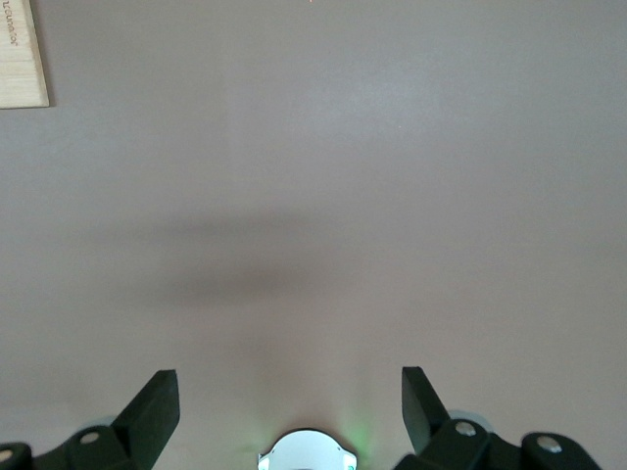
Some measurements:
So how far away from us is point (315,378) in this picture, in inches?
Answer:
27.4
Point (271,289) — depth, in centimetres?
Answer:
65.9
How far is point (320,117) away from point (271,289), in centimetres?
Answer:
29.7
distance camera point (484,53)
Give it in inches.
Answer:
22.4
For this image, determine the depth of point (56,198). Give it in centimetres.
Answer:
62.8
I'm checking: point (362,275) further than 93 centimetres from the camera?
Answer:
Nope.
